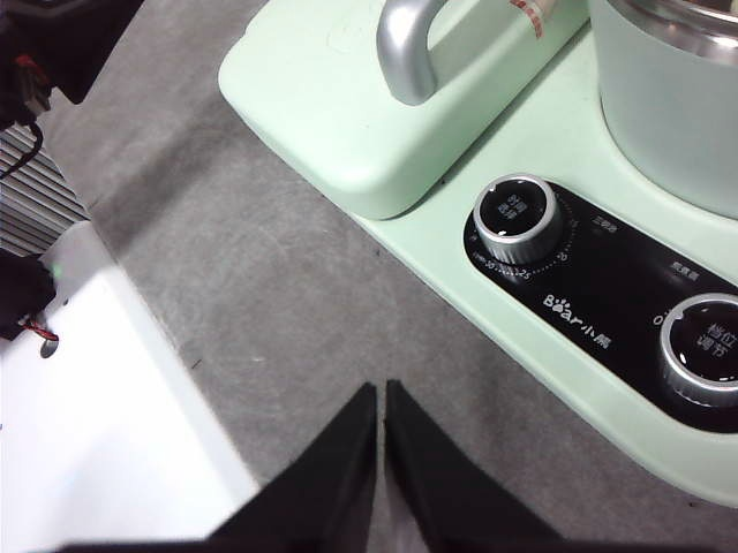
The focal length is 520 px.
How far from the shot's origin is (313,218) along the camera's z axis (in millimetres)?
357

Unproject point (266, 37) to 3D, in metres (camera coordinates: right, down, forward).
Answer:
(-0.066, -0.140, 0.309)

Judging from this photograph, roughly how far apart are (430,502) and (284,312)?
27.0 centimetres

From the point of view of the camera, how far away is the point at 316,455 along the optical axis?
8.7cm

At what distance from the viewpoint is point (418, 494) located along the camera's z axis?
0.253 feet

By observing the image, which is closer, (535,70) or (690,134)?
(690,134)

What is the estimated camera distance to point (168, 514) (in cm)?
31.0

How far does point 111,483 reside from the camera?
0.338 metres

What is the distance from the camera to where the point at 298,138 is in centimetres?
26.4

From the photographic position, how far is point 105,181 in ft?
1.581

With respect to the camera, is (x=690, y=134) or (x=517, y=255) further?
(x=517, y=255)

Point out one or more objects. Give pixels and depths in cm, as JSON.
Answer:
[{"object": "steamer", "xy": [669, 104], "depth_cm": 17.0}]

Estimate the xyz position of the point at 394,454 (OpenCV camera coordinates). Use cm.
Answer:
(0.3, 3.5, 10.2)

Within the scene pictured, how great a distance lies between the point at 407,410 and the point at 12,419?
16.78 inches

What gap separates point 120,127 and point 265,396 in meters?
0.345

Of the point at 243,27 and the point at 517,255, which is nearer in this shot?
the point at 517,255

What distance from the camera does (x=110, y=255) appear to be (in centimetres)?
43.5

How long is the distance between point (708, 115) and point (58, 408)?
43.3 cm
